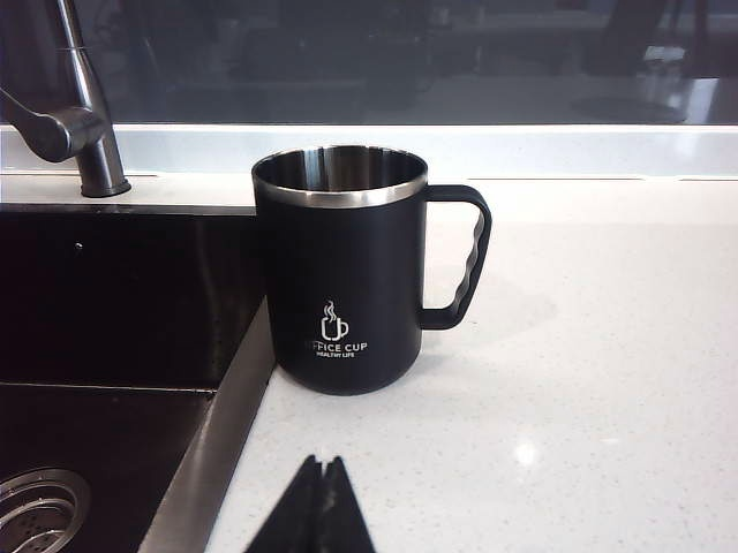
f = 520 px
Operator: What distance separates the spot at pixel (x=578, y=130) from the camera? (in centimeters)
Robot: Looks like 57 centimeters.
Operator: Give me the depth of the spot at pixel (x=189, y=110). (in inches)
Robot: It's roughly 23 inches from the lens.
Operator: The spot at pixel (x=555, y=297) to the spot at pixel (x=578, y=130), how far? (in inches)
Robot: My estimate is 11 inches.
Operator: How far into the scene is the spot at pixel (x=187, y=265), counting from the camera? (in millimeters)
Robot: 488 millimeters or so.
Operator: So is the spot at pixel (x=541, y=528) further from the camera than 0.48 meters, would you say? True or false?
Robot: false
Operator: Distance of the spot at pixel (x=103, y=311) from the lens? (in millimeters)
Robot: Looks like 503 millimeters.
